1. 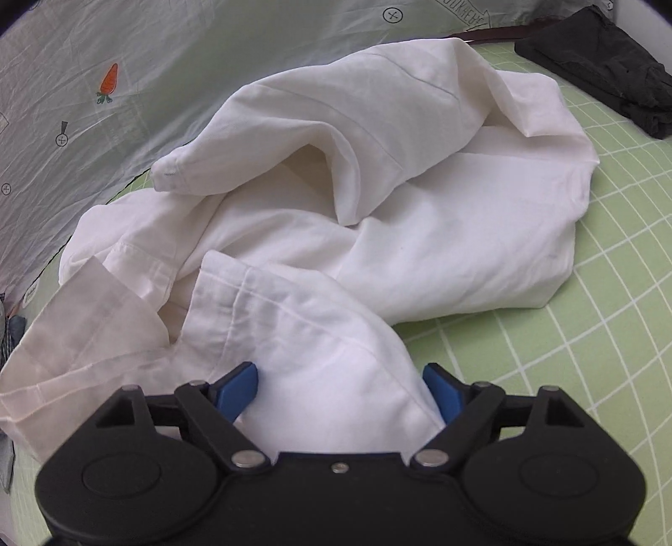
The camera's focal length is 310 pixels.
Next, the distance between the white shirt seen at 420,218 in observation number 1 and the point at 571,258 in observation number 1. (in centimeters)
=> 11.3
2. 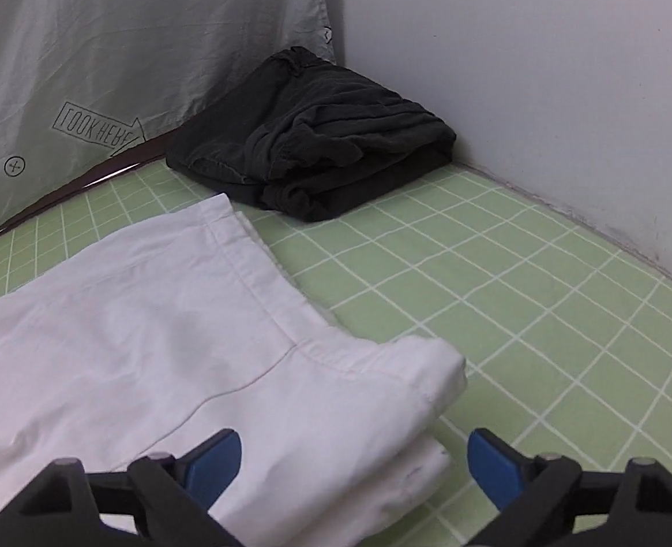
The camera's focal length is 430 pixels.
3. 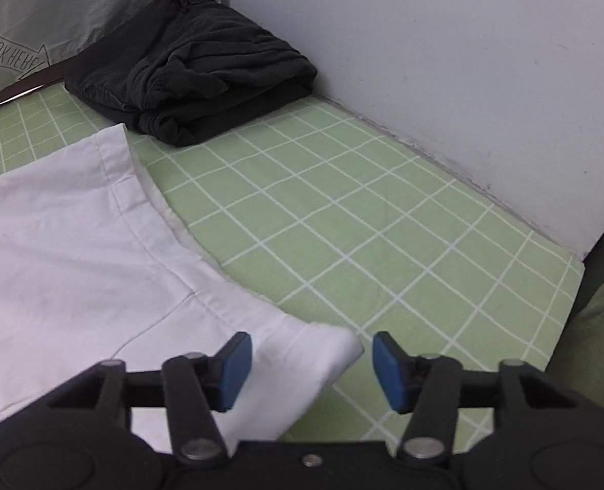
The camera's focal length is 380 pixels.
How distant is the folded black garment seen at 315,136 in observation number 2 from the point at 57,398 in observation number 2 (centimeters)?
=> 26.3
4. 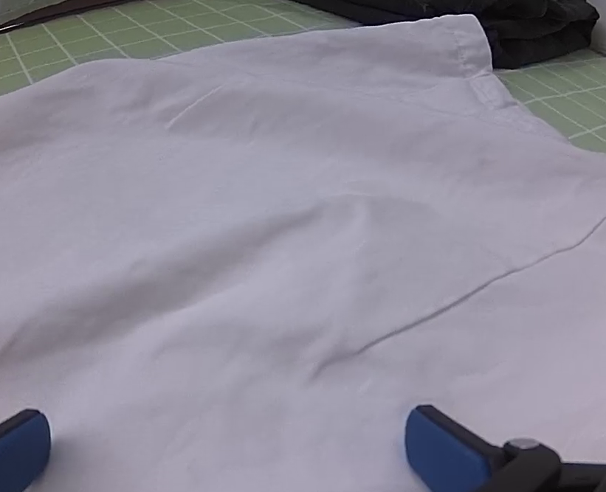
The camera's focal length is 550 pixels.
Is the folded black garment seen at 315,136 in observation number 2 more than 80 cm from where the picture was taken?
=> no
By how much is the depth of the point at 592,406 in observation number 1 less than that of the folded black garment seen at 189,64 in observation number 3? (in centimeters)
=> 18.9
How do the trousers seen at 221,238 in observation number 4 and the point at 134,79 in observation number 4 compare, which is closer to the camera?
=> trousers seen at 221,238 in observation number 4
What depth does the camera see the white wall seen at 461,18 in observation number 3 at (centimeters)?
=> 27.4
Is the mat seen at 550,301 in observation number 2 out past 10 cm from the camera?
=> yes
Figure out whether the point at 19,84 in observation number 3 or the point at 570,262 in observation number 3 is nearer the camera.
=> point at 570,262 in observation number 3
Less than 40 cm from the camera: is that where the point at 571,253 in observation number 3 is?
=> yes
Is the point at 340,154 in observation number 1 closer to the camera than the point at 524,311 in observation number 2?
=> yes
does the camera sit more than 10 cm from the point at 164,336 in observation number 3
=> yes
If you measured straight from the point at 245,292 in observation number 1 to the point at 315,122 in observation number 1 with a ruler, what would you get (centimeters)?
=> 10.2
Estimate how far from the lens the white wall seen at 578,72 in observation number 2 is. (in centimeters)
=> 29.2
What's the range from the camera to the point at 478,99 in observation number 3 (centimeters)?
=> 30.4
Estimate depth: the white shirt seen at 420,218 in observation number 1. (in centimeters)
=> 19.3
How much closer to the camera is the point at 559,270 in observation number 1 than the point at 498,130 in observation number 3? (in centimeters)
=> 13.2
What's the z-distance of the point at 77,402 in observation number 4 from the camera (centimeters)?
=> 14.4
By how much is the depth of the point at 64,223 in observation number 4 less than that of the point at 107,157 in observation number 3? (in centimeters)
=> 5.9
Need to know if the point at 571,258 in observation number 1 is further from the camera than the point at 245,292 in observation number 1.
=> yes
